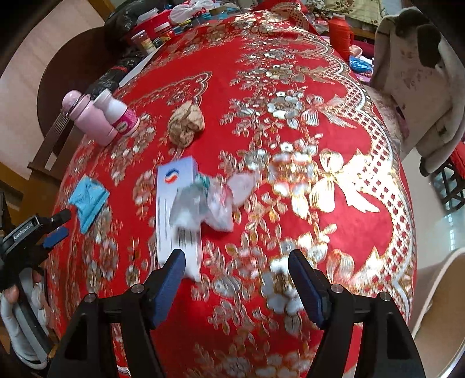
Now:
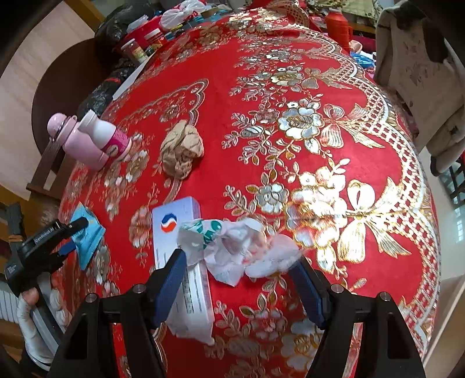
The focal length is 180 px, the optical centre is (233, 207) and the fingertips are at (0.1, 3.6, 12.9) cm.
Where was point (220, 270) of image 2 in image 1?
[210, 218]
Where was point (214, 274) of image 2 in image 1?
[205, 221]
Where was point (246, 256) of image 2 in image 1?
[233, 203]
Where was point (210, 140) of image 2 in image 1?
[210, 118]
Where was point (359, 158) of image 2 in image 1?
[332, 134]
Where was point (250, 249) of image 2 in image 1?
[236, 197]
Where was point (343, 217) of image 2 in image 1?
[315, 175]
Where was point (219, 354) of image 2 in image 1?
[205, 295]
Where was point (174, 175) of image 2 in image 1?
[178, 144]
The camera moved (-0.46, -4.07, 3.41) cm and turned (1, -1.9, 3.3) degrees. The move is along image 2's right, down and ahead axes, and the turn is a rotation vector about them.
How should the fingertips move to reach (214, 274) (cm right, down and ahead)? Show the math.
In image 1: (205, 221)
Lens distortion: too large to triangulate
Estimated depth: about 13.2 cm
Right of the camera: about -1.5 cm
Down from the camera: about 5.3 cm
From the fingertips = (right, down, depth) - fingertips = (-1.5, 5.3, 13.2) - (0.1, 3.6, 12.9) = (-1.6, 1.7, 0.3) cm
Between the fingers? maybe
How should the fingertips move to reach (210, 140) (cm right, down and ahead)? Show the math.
In image 1: (210, 118)
Lens distortion: too large to triangulate
Estimated depth: about 20.1 cm
Right of the camera: about -2.7 cm
Down from the camera: about -7.9 cm
From the fingertips = (right, down, depth) - fingertips = (-2.7, -7.9, 20.1) - (0.1, 3.6, 12.9) = (-2.8, -11.5, 7.2) cm
Between the fingers? no
